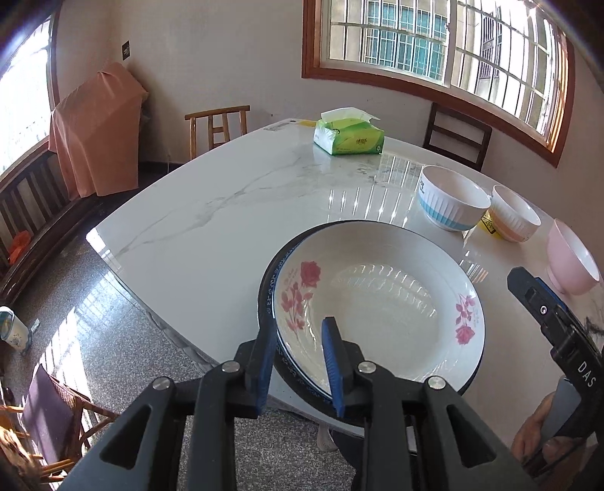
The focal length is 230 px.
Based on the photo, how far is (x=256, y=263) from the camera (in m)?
0.237

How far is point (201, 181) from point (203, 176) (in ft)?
0.066

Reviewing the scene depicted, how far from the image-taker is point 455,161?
0.521 m

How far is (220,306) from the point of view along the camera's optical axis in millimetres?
200

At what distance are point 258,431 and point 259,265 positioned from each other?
28.79 inches

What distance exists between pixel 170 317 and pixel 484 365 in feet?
0.992

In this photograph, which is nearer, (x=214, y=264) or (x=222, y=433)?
(x=222, y=433)

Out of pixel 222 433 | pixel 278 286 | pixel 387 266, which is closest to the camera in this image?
pixel 222 433

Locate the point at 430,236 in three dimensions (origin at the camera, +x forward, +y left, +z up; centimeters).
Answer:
(27.4, -17.9, 3.3)

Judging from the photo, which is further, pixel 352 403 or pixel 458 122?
pixel 458 122

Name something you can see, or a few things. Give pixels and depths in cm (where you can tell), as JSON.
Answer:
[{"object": "dark blue-patterned plate", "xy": [268, 286], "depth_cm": 16.8}, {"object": "green tissue pack", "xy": [349, 132], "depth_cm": 41.8}, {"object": "orange cloth", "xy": [96, 132]}, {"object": "marble table", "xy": [226, 212], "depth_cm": 30.0}]

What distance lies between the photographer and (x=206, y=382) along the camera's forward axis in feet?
0.218

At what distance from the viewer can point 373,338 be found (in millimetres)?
171

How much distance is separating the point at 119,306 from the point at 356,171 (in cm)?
127.5

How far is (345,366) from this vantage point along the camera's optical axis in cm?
7.8

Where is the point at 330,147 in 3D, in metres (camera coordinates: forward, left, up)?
(0.437, -0.067, 0.235)

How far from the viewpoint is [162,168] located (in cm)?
185.1

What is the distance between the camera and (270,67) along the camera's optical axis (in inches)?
38.66
